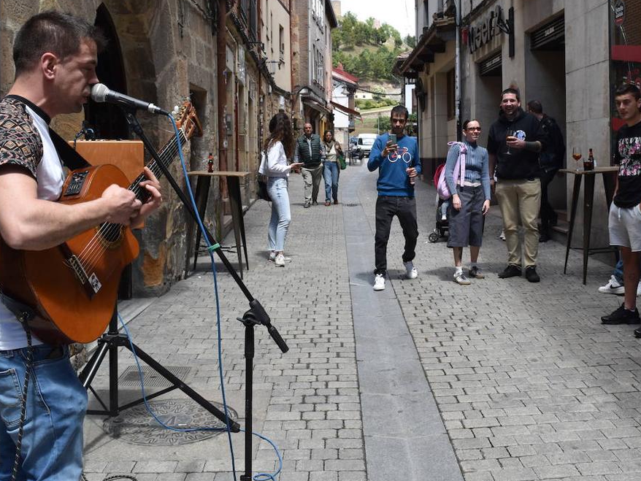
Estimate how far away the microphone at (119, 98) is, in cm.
236.7
